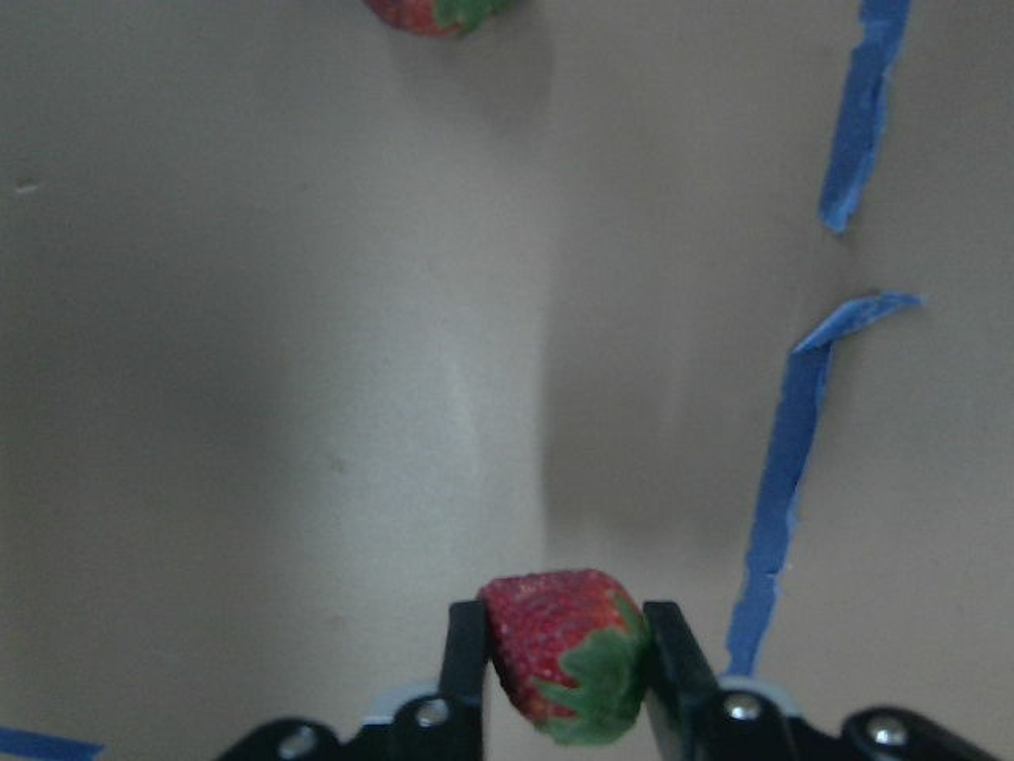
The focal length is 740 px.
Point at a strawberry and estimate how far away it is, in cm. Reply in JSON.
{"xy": [567, 633], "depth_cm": 13.5}
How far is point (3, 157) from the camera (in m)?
0.171
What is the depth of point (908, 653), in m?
0.179
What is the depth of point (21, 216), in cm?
17.4
